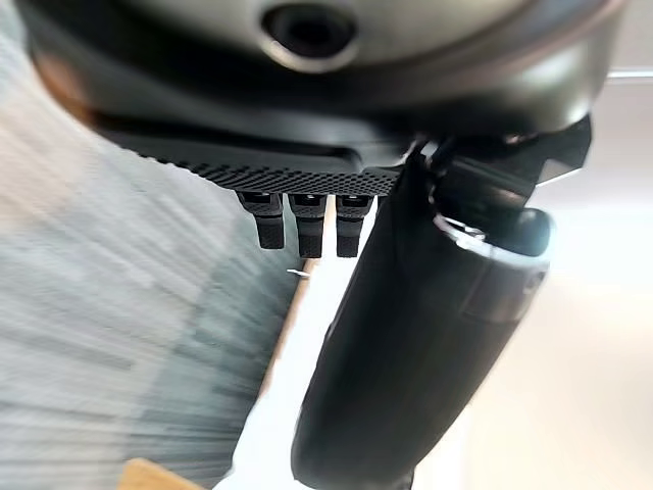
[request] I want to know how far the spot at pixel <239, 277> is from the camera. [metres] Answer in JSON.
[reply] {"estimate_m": 1.121}
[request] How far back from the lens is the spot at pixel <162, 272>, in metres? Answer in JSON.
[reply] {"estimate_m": 0.844}
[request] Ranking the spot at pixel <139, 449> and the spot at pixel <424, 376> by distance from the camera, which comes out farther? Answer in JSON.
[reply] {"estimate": "spot at pixel <139, 449>"}
